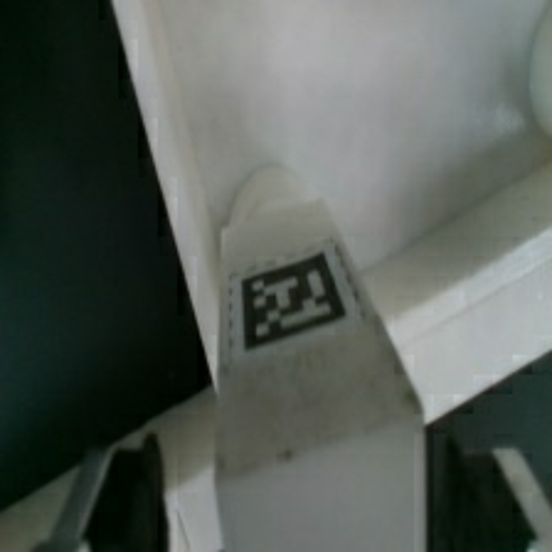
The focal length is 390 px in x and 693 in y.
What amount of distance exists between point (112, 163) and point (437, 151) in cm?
11.6

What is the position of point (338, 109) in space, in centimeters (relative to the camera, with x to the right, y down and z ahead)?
(2.1, -3.2, 13.6)

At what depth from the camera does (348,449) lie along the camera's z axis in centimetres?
5.8

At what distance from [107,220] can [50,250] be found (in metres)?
0.02

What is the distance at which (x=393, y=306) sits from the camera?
131 mm

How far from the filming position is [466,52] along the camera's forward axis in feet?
0.45

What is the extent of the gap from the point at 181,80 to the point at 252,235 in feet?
0.14

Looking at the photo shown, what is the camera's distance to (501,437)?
17.5 cm

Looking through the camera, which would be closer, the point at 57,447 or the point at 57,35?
the point at 57,35

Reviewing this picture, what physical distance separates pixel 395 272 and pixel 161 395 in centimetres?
9.4

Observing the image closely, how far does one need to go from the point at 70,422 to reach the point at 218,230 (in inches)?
2.92

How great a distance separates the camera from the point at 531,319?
0.13m

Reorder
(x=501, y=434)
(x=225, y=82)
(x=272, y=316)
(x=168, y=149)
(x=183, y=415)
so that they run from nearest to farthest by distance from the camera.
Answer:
(x=272, y=316) → (x=168, y=149) → (x=225, y=82) → (x=183, y=415) → (x=501, y=434)

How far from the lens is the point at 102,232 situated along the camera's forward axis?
13.9 cm

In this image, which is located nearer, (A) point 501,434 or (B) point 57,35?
(B) point 57,35

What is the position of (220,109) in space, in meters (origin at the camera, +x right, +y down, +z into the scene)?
(-0.020, -0.031, 0.132)

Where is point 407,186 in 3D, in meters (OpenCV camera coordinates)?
(0.047, -0.018, 0.144)

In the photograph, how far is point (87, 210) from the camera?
0.448 ft

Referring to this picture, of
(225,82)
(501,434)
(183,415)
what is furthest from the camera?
(501,434)

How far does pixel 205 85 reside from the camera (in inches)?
5.11

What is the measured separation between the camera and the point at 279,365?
0.230 ft

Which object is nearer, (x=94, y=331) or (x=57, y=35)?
(x=57, y=35)
